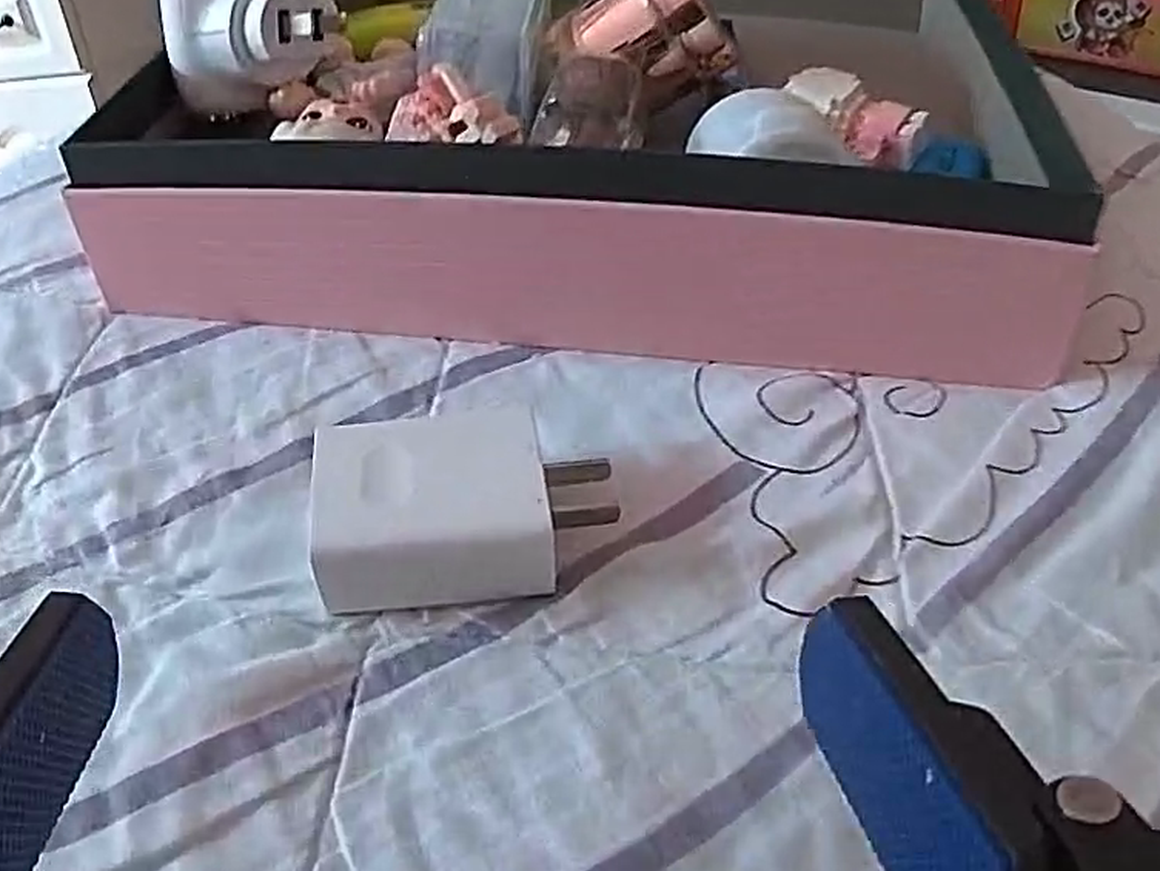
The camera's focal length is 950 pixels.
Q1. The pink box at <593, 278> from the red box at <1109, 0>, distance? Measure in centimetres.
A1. Somewhere around 115.8 cm.

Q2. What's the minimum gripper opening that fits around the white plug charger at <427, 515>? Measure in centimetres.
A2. Maybe 4.3 cm.

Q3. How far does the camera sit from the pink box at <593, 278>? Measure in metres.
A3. Estimated at 0.232 m.

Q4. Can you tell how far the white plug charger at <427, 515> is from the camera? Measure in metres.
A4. It's roughly 0.187 m from the lens.

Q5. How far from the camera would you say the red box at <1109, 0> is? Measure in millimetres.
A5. The depth is 939 mm.

